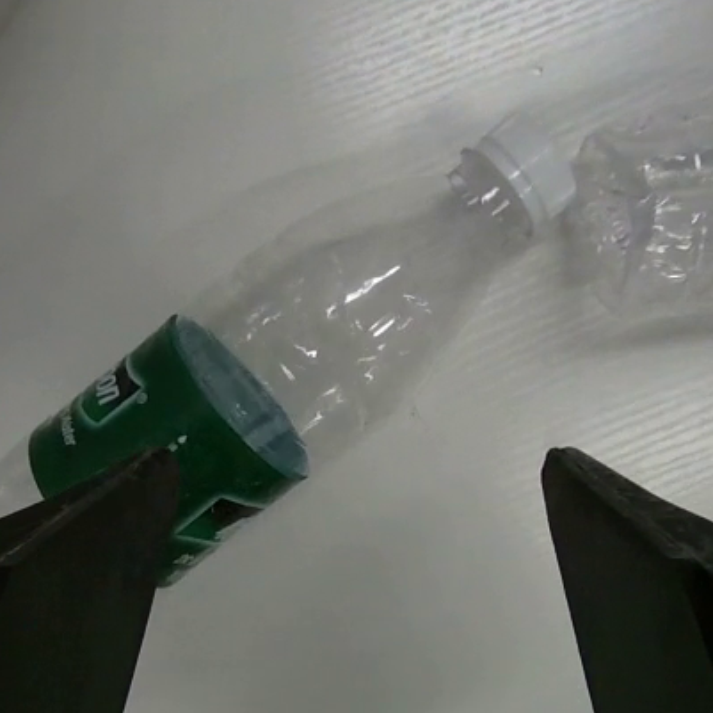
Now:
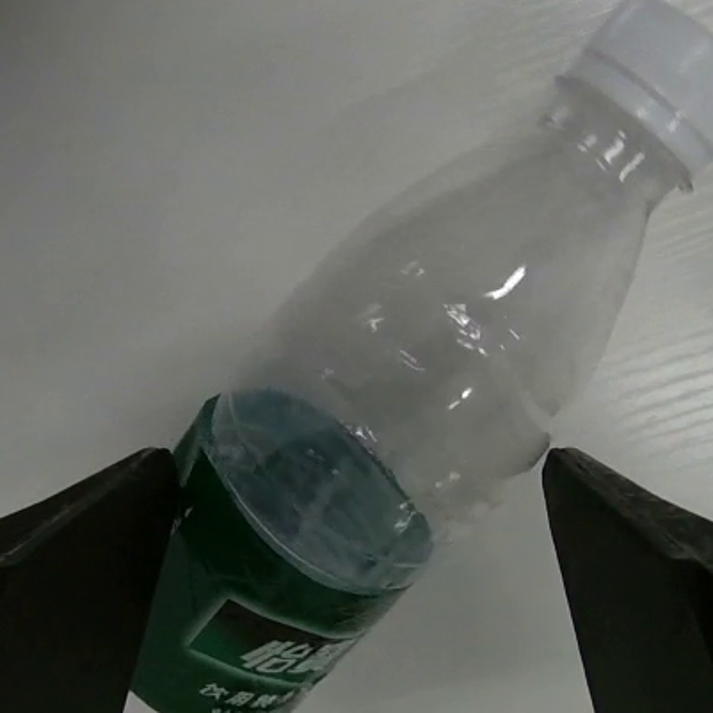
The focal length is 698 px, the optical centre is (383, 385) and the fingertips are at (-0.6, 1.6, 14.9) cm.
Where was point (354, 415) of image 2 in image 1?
[269, 370]
